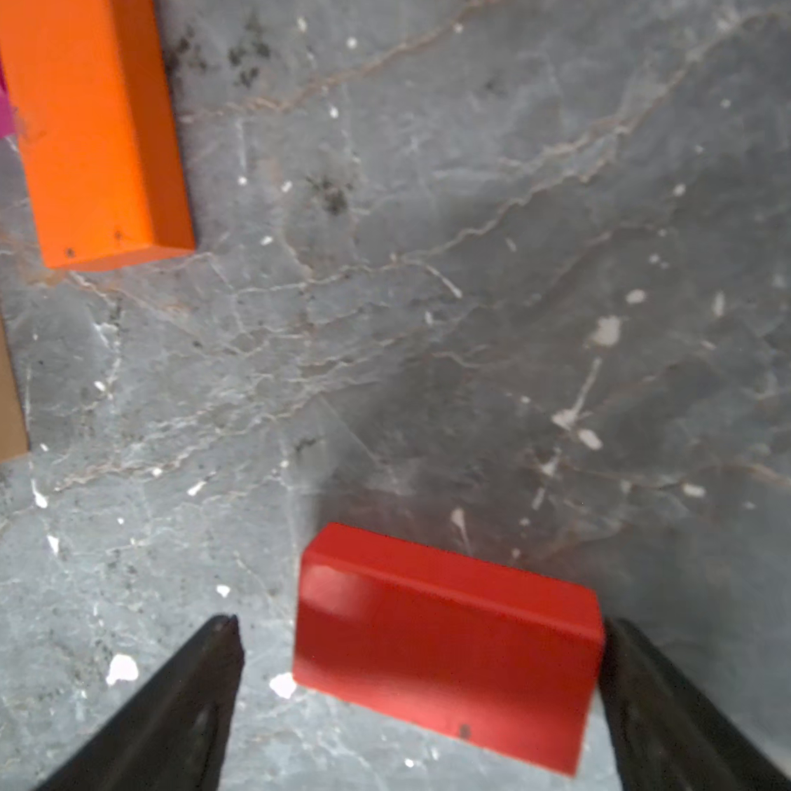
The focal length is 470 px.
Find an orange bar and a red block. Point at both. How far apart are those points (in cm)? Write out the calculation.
Orange bar: at (69, 1), depth ≈ 9.1 cm
Red block: at (462, 643), depth ≈ 9.1 cm
Offset in the image plane ≈ 13.9 cm
Depth offset = 9.1 - 9.1 = 0.0 cm
Distance = sqrt(offset in the image plane^2 + depth offset^2) = sqrt(13.9^2 + 0.0^2) = 13.9 cm
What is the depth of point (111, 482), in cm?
12.5
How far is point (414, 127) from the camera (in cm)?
9.4
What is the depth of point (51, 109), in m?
0.10
